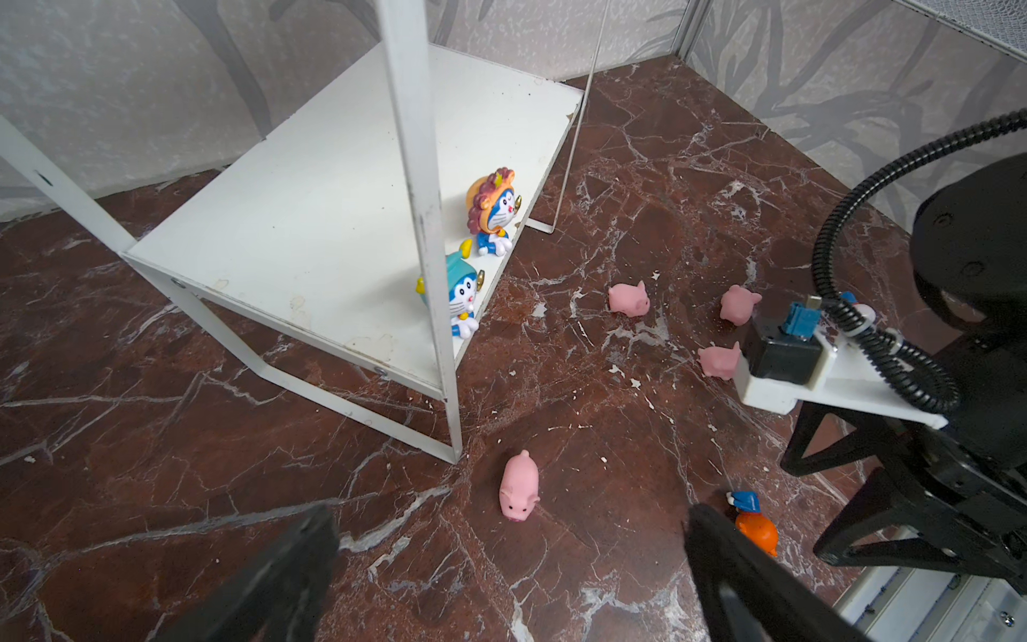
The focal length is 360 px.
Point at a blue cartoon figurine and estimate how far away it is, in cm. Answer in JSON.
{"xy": [493, 204], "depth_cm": 19.5}
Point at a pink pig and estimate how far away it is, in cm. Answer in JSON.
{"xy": [519, 489], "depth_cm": 29.1}
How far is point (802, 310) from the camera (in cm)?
20.7
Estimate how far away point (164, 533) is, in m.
0.28
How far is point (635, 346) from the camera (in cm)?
39.5
